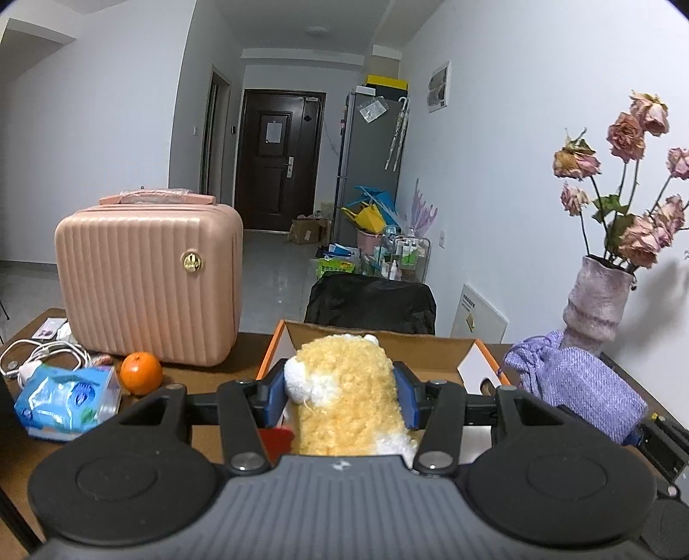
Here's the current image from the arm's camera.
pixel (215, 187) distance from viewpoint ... 360 cm.
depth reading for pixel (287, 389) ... 12 cm.
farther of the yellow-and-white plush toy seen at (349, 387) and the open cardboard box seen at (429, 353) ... The open cardboard box.
